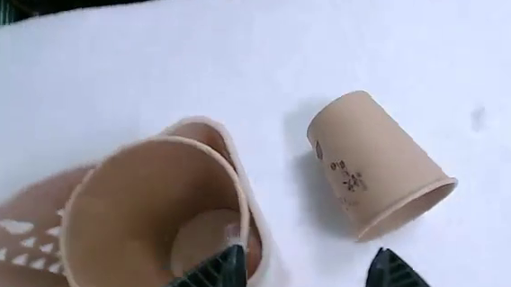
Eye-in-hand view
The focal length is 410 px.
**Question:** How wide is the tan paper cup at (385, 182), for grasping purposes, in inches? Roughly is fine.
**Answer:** approx. 2 in

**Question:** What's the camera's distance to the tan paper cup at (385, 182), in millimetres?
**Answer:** approx. 245 mm

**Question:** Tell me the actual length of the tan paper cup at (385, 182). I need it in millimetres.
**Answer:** approx. 105 mm

